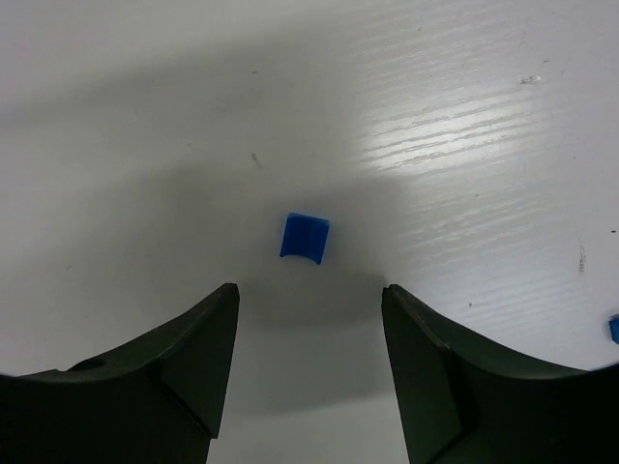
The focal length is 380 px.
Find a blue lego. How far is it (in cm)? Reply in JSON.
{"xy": [306, 232], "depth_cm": 14.6}
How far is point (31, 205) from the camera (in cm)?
14.8
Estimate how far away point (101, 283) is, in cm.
15.6
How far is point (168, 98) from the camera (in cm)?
13.7
